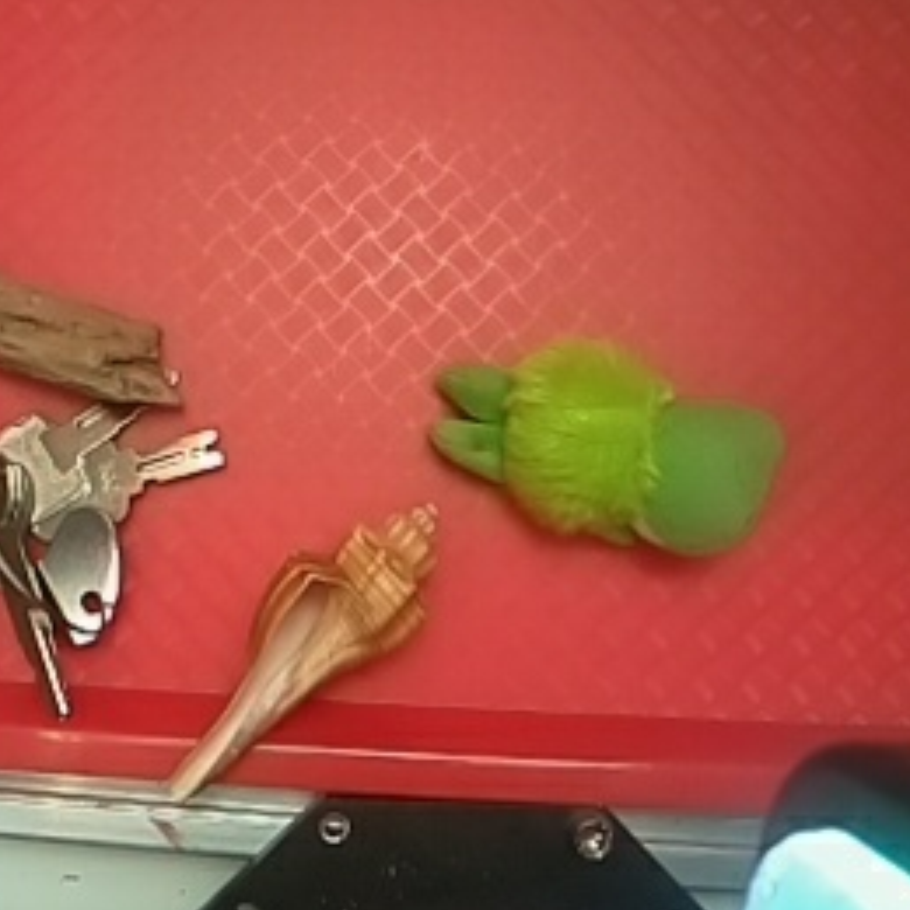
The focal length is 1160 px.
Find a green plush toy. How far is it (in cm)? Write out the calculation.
Pixel: (586, 432)
Opposite edges: (441, 374), (757, 516)
Size in the image = sqrt((757 - 441)^2 + (516 - 374)^2) = 346 px
True size ≈ 8.1 cm
Distance = focal length * true size / size in the image = 1160 * 8.1 / 346 = 27.2 cm
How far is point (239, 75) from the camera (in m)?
0.297
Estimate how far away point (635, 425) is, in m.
0.264
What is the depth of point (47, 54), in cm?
29.9
